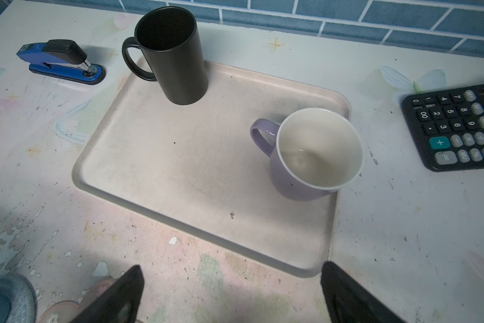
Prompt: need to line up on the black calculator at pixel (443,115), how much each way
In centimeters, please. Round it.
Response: 32 right, then 3 up

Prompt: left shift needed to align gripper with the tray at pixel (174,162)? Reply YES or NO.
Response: YES.

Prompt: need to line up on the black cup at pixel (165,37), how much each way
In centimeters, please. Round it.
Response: 9 left, then 13 up

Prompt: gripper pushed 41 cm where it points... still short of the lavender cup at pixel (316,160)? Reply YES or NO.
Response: NO.

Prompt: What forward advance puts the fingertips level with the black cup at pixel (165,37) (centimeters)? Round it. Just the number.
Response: 27

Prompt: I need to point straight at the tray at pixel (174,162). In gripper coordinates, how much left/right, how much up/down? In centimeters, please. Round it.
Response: 8 left, then 3 down

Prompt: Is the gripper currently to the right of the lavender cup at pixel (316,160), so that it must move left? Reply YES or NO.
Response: NO.

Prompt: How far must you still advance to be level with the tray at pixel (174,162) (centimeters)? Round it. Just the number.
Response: 20

